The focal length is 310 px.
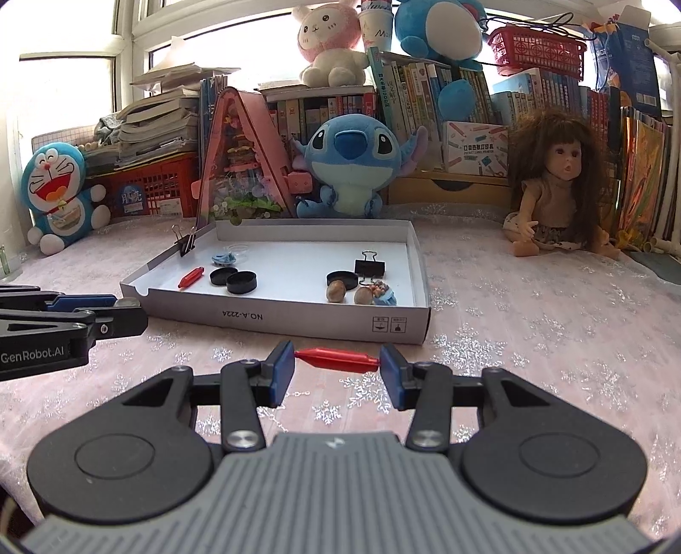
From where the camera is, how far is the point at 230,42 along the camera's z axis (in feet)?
2.132

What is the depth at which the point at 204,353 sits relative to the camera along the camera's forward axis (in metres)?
0.235

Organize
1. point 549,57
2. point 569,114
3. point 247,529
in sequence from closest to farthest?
point 247,529, point 569,114, point 549,57

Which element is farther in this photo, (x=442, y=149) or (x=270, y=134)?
(x=442, y=149)

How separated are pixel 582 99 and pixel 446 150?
1.145 ft

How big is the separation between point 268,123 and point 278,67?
306 mm

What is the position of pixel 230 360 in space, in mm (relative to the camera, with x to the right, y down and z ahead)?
(-81, 69, 229)

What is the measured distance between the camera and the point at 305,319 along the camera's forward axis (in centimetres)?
24.8

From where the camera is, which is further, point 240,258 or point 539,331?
point 240,258

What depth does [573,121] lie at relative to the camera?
34.1 cm

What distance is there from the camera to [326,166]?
0.450 meters

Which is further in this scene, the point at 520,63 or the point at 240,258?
the point at 520,63

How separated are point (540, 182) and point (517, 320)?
280 mm

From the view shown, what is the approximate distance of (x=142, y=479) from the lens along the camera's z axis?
0.039m

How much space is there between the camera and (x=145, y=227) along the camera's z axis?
570mm

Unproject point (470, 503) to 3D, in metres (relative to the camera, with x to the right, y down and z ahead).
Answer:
(0.021, 0.037, 0.037)

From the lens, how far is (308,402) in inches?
7.72

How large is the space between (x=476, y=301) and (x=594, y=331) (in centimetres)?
13.4

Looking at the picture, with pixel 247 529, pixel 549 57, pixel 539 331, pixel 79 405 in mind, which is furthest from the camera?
pixel 549 57

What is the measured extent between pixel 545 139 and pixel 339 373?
0.435 m

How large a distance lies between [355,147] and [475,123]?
9.58 inches

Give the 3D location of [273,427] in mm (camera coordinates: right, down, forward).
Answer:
(-39, 96, 176)

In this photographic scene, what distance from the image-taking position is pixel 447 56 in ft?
1.633
